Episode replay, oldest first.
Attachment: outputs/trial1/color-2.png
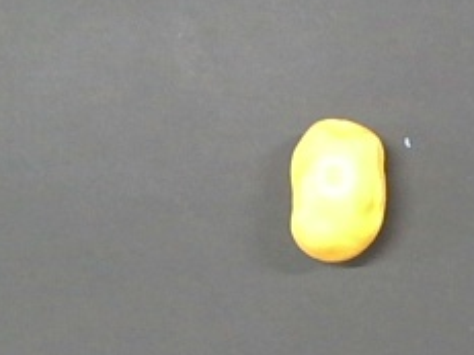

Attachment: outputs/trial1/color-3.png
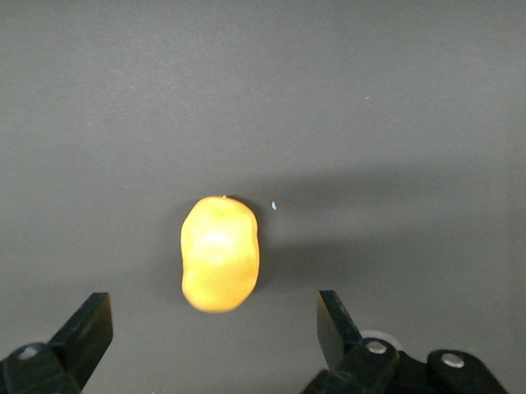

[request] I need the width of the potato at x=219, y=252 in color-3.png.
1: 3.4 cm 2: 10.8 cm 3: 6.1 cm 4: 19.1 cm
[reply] 3
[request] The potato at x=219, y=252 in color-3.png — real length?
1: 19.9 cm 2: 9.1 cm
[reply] 2
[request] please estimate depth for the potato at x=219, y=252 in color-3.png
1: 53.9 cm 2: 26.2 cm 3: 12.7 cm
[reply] 2
